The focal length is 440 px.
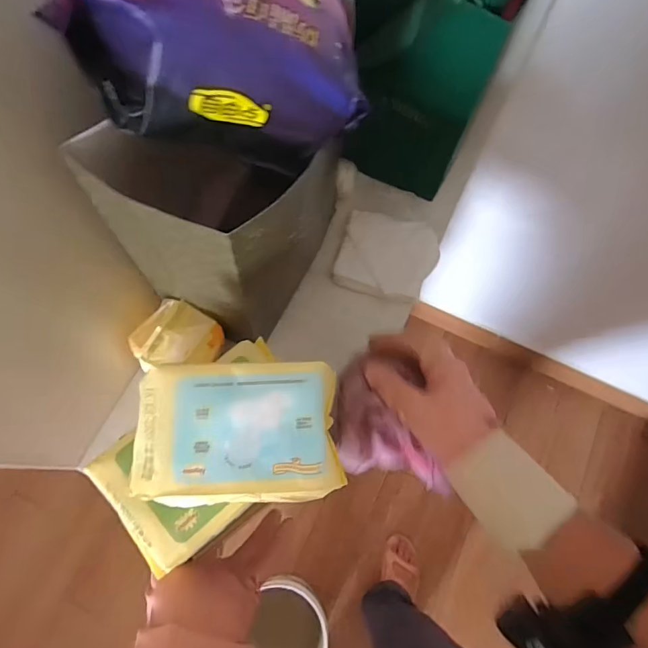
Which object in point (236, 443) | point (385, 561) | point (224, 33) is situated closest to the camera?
point (224, 33)

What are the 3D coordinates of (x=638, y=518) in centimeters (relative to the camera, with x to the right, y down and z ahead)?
(86.2, 53.4, 116.2)

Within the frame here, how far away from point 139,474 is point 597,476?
1251mm

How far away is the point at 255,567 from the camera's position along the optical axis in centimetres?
37.2

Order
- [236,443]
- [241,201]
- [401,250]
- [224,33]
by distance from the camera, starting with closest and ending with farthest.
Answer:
[224,33] → [236,443] → [241,201] → [401,250]

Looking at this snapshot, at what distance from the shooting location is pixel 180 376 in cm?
26.7

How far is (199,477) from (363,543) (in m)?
0.925

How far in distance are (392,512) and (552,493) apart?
0.843 m

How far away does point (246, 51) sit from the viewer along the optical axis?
0.219 meters

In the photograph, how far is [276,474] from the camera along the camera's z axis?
0.843 ft

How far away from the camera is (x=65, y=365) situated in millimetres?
407

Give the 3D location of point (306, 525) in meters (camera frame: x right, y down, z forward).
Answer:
(-0.040, 0.476, 1.034)

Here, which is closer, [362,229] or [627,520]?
[362,229]

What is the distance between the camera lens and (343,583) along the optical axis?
3.327 feet

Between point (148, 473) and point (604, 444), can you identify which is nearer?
point (148, 473)

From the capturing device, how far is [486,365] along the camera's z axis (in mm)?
1213

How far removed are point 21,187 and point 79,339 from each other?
0.135 m

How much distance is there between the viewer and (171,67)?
0.701ft

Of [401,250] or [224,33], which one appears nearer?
[224,33]

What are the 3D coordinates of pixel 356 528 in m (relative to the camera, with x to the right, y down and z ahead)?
(0.081, 0.499, 1.061)

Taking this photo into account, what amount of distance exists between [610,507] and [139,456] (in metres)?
1.314

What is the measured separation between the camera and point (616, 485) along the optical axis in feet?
3.772

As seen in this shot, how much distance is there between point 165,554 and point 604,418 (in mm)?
1204
